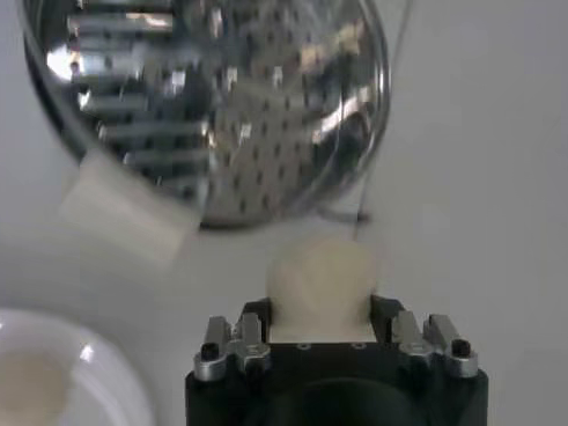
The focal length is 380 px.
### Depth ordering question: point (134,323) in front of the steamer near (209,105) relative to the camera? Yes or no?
No.

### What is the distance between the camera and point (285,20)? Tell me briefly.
I'd say 15.9 in.

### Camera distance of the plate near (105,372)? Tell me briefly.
Estimated at 15.4 in.

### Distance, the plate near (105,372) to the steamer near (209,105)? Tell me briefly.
Close to 11.2 in.

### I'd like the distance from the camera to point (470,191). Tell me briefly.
21.4 in, roughly.

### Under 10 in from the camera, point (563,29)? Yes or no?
No.

